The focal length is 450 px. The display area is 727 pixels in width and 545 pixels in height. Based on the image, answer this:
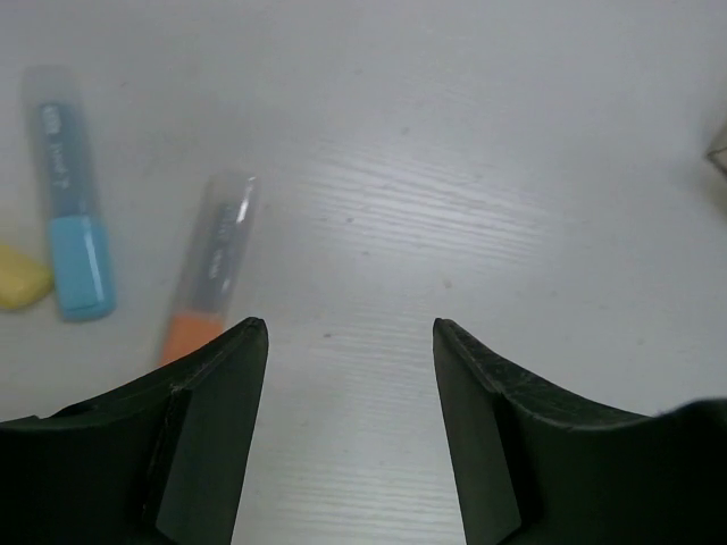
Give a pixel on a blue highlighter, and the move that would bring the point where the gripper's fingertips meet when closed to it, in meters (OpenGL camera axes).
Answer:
(70, 204), offset (-0.131, 0.050, -0.054)

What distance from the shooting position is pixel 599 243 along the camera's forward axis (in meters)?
0.276

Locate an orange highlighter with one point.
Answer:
(210, 267)

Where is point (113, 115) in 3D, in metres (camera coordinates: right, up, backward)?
(-0.126, 0.081, -0.218)

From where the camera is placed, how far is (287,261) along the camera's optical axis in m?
0.232

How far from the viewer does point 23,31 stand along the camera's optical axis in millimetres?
212

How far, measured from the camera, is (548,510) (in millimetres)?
62

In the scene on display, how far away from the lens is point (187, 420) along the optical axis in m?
0.084

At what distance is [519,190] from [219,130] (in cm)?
17.3

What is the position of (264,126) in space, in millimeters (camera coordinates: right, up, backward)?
(-54, 81, -234)

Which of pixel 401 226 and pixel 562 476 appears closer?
pixel 562 476

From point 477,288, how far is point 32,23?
263mm

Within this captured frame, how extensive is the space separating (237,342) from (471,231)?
0.174 meters

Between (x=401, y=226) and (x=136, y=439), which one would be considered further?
(x=401, y=226)

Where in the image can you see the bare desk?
(454, 170)

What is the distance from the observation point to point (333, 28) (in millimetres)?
247

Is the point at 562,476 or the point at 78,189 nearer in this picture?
the point at 562,476

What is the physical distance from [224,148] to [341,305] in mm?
102

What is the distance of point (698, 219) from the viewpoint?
0.966ft

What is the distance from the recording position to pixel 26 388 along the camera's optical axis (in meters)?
0.202
